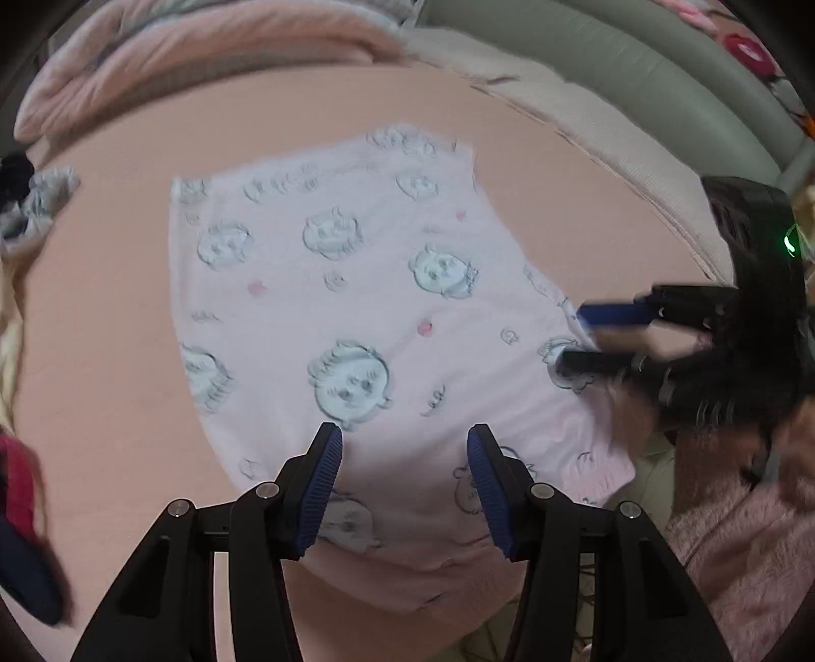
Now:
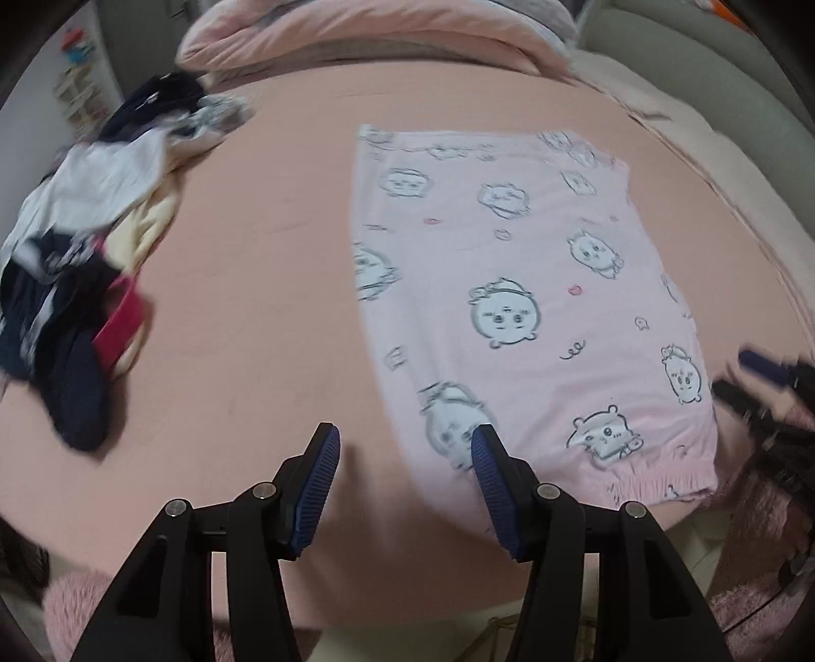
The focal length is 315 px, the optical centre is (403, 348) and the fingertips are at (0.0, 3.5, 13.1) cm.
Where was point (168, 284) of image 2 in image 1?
[40, 428]
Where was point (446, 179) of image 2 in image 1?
[267, 226]
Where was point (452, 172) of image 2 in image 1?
[272, 216]
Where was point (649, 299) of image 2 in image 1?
[513, 303]
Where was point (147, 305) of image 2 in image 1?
[31, 457]
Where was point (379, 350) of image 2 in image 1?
[233, 463]
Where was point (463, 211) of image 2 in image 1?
[289, 263]
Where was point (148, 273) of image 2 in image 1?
[21, 419]
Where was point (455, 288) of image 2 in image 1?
[292, 369]
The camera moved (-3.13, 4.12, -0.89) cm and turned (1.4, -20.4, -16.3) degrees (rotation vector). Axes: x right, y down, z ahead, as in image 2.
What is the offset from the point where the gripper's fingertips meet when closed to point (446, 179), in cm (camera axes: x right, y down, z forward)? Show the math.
Match in image 1: (267, 226)
Lens distortion: too large to triangulate
Estimated depth ≈ 22.4 cm
Right of the camera ≈ 3.5 cm
Down from the camera ≈ -13.5 cm
Offset = (right, down, depth) - fingertips = (3.5, -13.5, 22.4) - (0.0, 3.5, 13.1) = (3.5, -17.0, 9.3) cm
Would the fingertips close on that exact spot? no
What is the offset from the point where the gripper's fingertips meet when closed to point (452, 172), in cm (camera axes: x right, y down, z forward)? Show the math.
Match in image 1: (272, 216)
Lens distortion: too large to triangulate
Estimated depth ≈ 22.9 cm
Right of the camera ≈ 4.0 cm
Down from the camera ≈ -14.5 cm
Offset = (right, down, depth) - fingertips = (4.0, -14.5, 22.9) - (0.0, 3.5, 13.1) = (4.0, -18.0, 9.8) cm
Would the fingertips close on that exact spot? no
